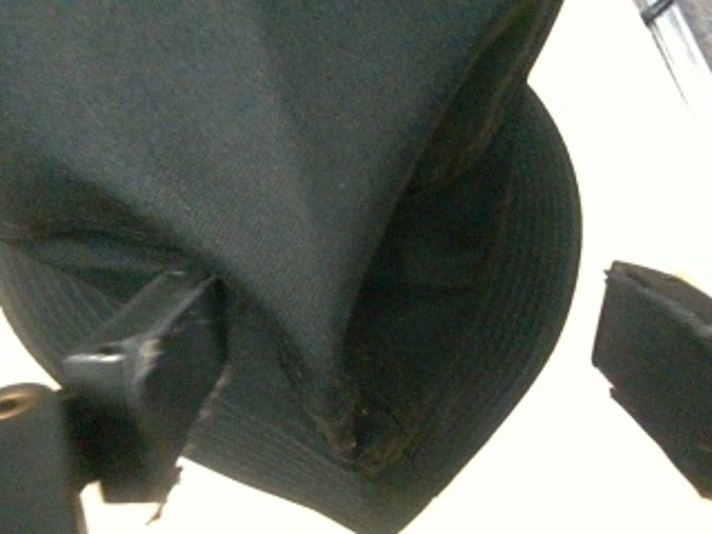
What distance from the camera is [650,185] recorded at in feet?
1.283

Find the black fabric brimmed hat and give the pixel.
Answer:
[279,201]

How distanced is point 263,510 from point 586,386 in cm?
25.3

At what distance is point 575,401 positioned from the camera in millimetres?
361

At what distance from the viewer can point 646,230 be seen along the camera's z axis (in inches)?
15.17

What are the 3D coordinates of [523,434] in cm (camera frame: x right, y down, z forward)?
(12.4, 12.4, 35.3)

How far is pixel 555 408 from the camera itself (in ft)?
1.175

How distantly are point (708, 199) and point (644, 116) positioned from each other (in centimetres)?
8.6

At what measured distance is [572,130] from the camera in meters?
0.391

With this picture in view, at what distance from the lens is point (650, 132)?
39.8 cm

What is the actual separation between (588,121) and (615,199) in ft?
0.223

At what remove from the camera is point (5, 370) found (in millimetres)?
339

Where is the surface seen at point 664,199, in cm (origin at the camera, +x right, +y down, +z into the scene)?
(25.3, -5.6, 39.1)

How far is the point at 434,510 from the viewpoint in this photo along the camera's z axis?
339 mm
